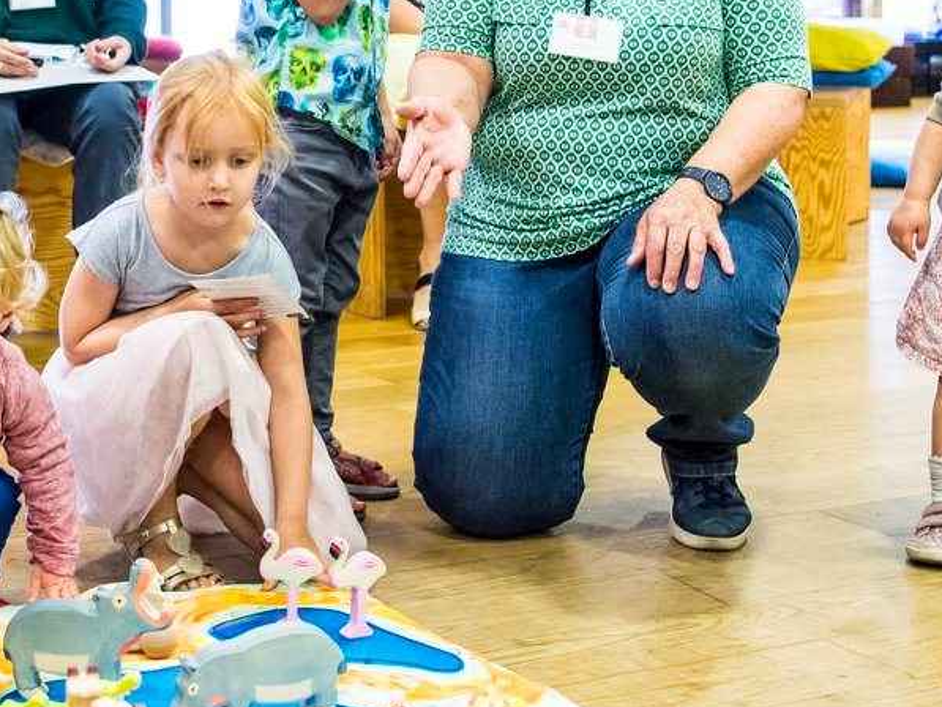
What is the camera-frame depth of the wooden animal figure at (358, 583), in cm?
222.1
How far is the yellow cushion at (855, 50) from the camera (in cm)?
528.1
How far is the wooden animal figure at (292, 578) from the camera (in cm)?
220.3
